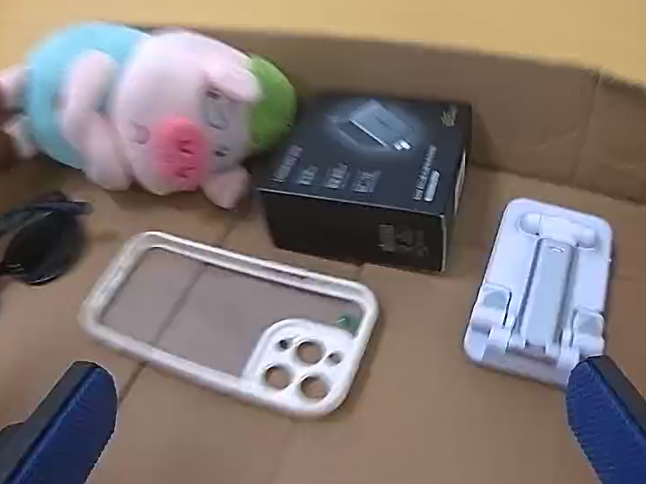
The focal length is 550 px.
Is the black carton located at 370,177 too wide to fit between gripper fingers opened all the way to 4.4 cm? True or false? true
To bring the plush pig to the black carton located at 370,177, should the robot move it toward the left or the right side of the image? right
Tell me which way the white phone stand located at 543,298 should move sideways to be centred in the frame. left
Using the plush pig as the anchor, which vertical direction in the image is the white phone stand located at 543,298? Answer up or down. down
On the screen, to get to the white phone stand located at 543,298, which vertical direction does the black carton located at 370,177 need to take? down
